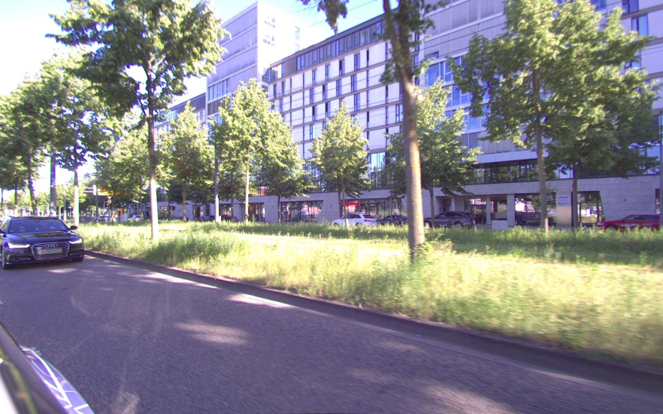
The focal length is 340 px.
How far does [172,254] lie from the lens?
9179 mm

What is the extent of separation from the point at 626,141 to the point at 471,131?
18524mm

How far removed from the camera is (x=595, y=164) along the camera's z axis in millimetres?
19891

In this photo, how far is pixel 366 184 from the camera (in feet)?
122

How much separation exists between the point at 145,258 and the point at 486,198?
130ft

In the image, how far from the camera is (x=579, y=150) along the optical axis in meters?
20.8

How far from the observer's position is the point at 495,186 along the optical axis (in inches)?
1507

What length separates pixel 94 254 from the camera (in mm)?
11820

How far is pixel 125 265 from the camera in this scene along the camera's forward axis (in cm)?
985

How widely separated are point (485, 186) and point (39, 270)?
39492 millimetres

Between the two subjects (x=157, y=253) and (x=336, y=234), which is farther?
(x=336, y=234)

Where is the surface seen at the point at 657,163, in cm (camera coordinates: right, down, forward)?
(1958, -245, 2038)

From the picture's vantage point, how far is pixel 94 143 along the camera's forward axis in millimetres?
17729

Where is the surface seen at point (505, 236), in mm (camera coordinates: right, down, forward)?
(7029, 1184, 13549)

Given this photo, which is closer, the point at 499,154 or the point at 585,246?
the point at 585,246

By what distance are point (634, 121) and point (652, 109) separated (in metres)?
1.13

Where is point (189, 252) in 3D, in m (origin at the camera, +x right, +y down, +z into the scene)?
(-3.43, 1.13, 8.65)

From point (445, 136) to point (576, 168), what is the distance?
9557 millimetres

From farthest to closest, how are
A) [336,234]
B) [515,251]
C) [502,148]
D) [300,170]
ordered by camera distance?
[300,170], [502,148], [336,234], [515,251]

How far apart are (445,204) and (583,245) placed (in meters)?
34.6

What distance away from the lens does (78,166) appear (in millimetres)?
18717

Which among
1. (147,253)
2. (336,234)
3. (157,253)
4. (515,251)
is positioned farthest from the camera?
(336,234)

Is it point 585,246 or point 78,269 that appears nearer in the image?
point 78,269
